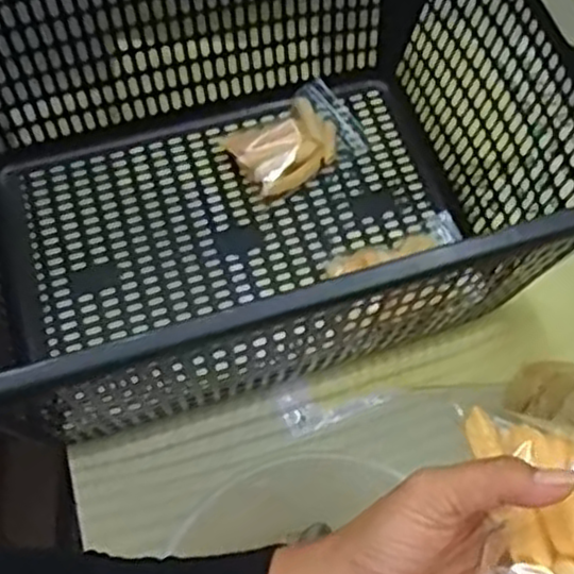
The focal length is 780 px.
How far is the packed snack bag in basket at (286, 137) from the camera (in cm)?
82.4
